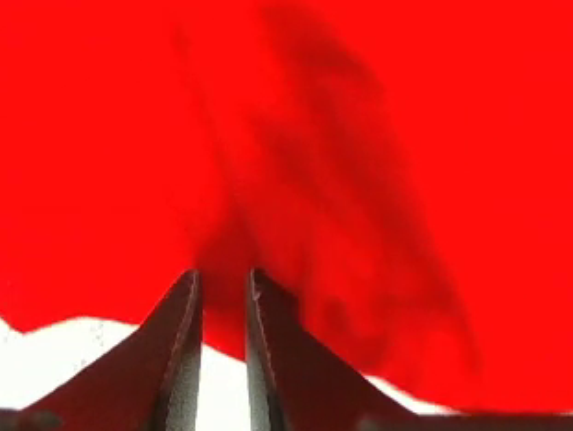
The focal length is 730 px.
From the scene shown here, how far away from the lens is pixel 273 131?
0.129 metres

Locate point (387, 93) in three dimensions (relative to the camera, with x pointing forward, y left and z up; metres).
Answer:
(0.120, -0.016, 0.020)

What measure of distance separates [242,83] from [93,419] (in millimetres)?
68

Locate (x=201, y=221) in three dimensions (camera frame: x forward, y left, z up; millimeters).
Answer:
(144, 17, -1)

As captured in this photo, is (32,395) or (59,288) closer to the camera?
(59,288)

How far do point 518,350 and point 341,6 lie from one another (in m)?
0.072

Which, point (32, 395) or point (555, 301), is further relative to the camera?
point (32, 395)

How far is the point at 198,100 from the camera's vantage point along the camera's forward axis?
0.422 ft

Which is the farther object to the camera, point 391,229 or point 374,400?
point 391,229

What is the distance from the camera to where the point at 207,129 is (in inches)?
5.17

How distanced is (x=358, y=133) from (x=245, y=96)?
0.067 ft

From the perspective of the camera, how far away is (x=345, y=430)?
0.074 meters

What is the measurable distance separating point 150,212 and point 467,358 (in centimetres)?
6.9

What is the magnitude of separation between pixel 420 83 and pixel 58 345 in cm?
11.2

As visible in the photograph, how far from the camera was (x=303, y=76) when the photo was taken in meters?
0.122

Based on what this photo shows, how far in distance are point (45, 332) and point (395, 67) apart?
110 millimetres

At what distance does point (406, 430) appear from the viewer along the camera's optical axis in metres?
0.034

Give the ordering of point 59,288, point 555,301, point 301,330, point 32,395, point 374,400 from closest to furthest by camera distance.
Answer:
point 374,400 → point 301,330 → point 555,301 → point 59,288 → point 32,395

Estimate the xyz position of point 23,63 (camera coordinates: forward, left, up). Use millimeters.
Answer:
(134, 50, 29)

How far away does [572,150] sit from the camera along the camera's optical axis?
0.118 metres

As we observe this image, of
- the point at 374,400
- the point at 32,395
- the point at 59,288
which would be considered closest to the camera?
the point at 374,400

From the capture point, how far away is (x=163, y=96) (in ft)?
0.427

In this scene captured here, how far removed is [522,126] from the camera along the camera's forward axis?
11.7cm
